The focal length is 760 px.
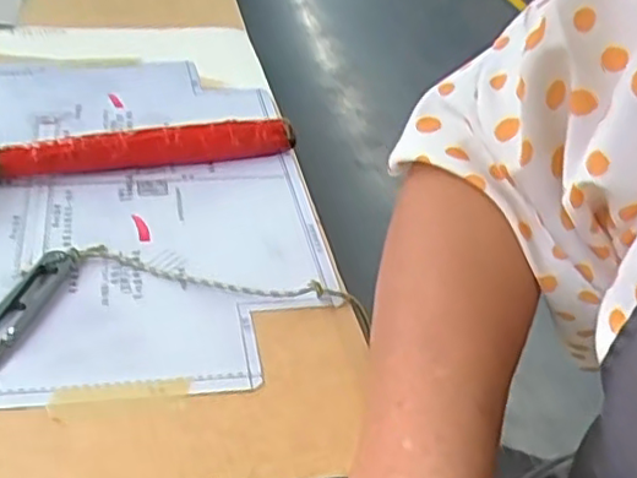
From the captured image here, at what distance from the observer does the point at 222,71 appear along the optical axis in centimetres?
78.2

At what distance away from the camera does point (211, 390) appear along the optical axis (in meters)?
0.365

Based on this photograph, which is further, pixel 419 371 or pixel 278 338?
pixel 278 338

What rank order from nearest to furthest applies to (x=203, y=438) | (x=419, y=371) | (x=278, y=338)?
(x=419, y=371)
(x=203, y=438)
(x=278, y=338)

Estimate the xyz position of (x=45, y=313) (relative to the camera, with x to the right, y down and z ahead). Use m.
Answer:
(-0.141, 0.038, 0.387)

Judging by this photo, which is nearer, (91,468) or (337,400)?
(91,468)

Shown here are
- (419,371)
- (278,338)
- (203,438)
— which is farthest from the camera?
(278,338)

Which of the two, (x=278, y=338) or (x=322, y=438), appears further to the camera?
(x=278, y=338)

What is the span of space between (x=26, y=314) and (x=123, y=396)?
74 millimetres

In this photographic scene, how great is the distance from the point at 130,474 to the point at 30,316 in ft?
0.355

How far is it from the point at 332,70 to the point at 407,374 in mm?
2167

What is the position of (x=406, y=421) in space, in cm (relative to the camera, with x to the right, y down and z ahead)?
(3.4, 7.0, 29.3)

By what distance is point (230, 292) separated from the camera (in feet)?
1.364

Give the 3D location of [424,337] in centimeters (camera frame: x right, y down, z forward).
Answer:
(4.4, 4.1, 31.4)

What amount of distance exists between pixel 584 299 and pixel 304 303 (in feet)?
0.477

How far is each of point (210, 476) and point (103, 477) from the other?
0.152 ft

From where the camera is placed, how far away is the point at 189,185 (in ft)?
1.640

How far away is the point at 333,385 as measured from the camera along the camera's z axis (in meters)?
0.373

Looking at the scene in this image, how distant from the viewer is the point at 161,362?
370 mm

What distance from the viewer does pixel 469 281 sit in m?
0.331

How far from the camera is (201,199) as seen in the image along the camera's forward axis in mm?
493

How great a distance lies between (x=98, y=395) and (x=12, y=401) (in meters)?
0.039

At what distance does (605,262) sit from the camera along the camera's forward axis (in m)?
0.319
